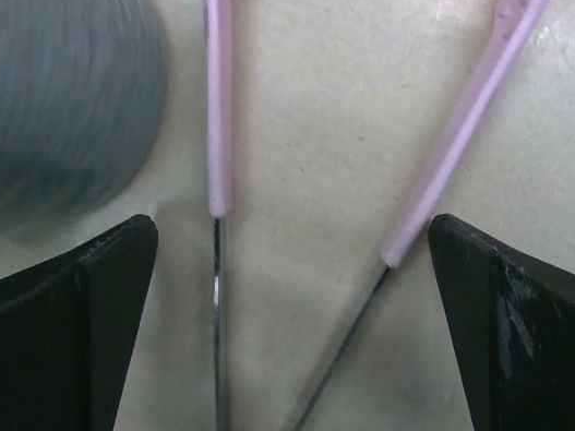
Measured horizontally, which side edge of the photo is a shorter distance from the lilac handle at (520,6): right or left?
=> right
If the robot shifts sideways to the camera's left, does it go away from or toward the lilac handle?
=> away from
